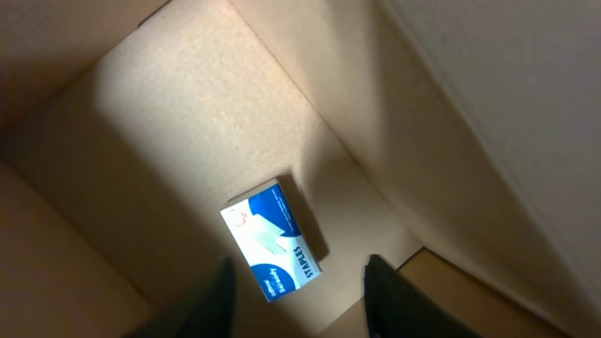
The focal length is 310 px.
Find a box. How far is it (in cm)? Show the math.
Position in the image: (257, 214)
Edges: (247, 192), (295, 290)
Size in the image = √((295 − 247)² + (290 − 192)²) = 109 px
Physical size ≈ 5.3 cm
Depth = focal length × physical size ÷ size in the image = 310 × 5.3 ÷ 109 = 15.1 cm
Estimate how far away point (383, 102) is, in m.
0.087
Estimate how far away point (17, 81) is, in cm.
11.6
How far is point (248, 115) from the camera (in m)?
0.153
